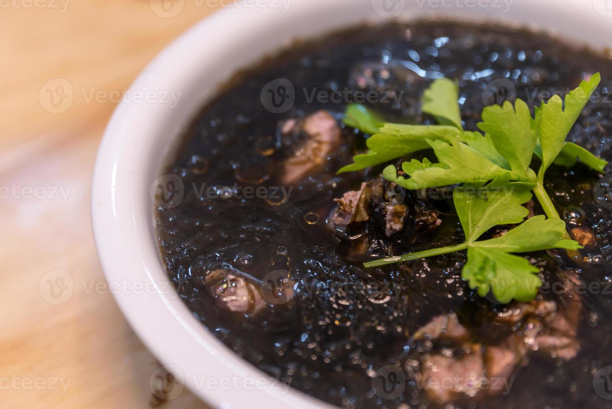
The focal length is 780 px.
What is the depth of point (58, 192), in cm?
19.7
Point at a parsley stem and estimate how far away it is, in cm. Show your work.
Position in the image: (416, 256)
Edges: (363, 264), (466, 246)
Size in pixels = √((466 - 363)² + (264 - 246)²) = 105 px
True size ≈ 2.0 cm
Depth = focal length · true size / size in pixels = 780 · 2.0 / 105 = 14.9 cm
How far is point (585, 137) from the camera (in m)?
0.173
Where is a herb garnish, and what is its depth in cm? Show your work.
Position in the image: (485, 178)
Edges: (349, 107), (579, 248)
Size in pixels = √((579 - 349)² + (248 - 107)²) = 270 px
True size ≈ 5.1 cm
Depth = focal length · true size / size in pixels = 780 · 5.1 / 270 = 14.7 cm
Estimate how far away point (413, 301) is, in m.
0.149
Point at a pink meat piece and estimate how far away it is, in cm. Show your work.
Position in the image: (312, 144)
Edges: (288, 183), (328, 112)
Size in pixels = √((328 - 288)² + (183 - 112)²) = 81 px
True size ≈ 1.8 cm
Depth = focal length · true size / size in pixels = 780 · 1.8 / 81 = 17.3 cm
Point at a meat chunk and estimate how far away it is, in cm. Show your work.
Position in the image: (503, 354)
Edges: (417, 376), (579, 312)
Size in pixels = √((579 - 417)² + (376 - 312)²) = 174 px
True size ≈ 3.2 cm
Depth = focal length · true size / size in pixels = 780 · 3.2 / 174 = 14.3 cm
